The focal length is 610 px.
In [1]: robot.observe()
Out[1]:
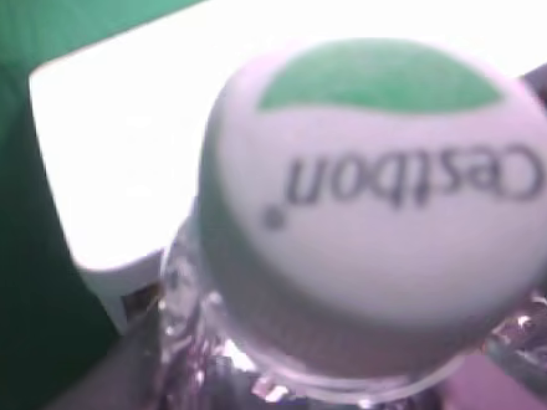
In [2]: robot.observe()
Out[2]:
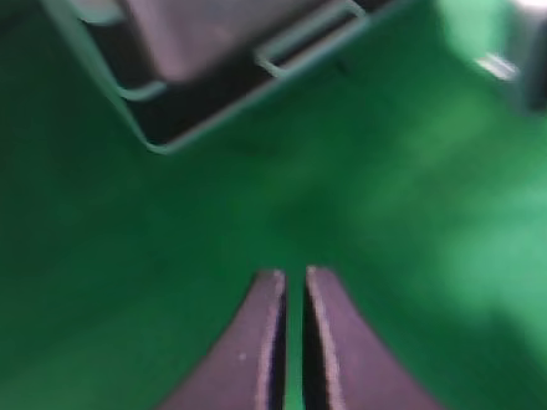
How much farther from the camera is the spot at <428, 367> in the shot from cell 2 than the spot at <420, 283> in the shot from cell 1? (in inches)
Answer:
16.7
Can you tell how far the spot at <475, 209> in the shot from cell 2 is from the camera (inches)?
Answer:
20.6
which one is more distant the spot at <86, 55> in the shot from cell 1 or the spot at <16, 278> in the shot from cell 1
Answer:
spot at <16, 278> in the shot from cell 1
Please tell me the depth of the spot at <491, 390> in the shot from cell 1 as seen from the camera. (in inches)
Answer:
3.1
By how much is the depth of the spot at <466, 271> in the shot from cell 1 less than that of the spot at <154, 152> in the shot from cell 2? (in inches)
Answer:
20.2
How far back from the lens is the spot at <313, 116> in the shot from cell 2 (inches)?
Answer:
22.4
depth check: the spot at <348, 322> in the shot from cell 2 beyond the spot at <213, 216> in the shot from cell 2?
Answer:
No.
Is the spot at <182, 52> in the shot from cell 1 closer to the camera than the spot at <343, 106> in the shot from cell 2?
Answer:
Yes.
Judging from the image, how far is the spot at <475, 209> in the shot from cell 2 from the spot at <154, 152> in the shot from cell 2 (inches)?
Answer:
11.4
